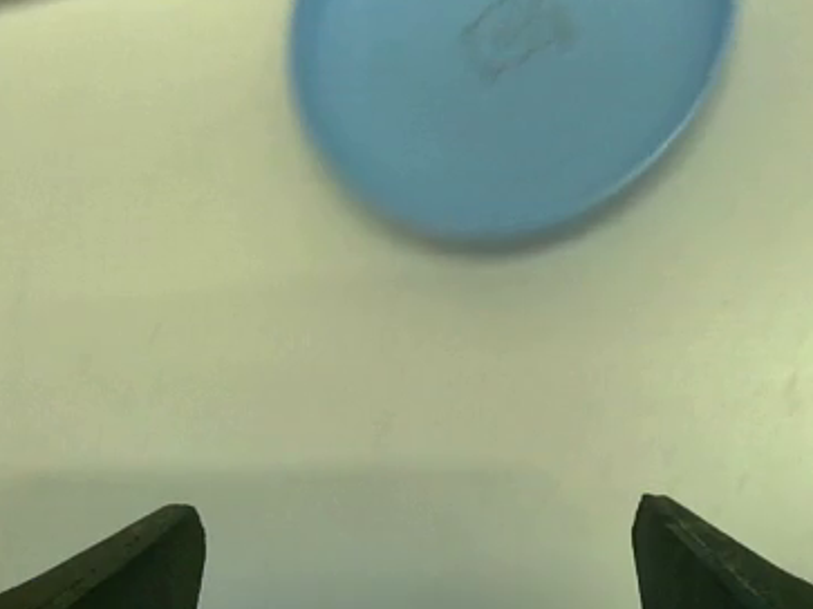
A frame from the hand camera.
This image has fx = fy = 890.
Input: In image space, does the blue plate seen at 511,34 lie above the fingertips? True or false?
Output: True.
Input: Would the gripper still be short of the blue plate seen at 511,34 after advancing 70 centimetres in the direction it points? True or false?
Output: False.
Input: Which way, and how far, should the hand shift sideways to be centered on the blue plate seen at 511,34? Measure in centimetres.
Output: Just about 3.5 centimetres right.
